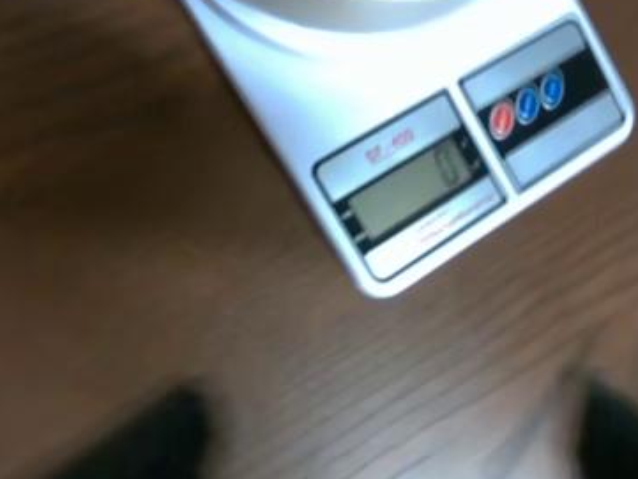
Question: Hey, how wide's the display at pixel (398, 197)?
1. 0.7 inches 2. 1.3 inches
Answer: 1

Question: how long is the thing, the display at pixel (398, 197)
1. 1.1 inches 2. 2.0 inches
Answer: 2

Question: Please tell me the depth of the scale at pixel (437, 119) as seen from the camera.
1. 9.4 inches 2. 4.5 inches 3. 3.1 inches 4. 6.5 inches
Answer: 1

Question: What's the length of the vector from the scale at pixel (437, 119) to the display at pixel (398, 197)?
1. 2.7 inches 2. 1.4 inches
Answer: 2

